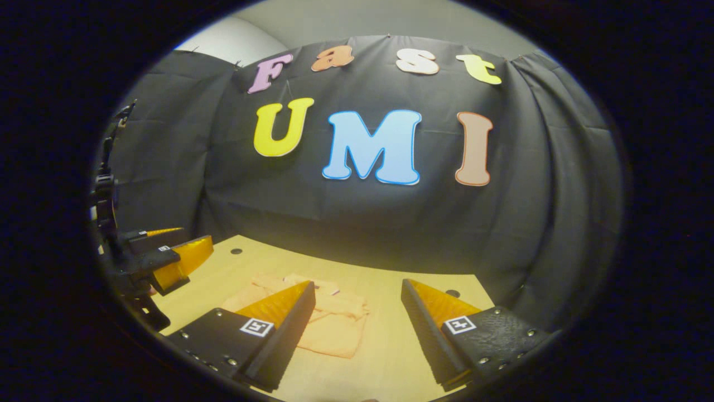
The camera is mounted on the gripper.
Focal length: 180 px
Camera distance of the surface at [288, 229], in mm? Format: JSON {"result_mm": 679}
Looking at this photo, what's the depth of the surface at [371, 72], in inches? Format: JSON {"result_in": 20.4}
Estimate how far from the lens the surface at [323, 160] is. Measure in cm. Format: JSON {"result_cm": 61.8}
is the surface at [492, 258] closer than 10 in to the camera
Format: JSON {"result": false}
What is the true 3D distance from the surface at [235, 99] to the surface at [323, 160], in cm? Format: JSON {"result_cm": 77.0}
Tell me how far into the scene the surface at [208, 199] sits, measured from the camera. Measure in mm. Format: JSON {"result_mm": 755}
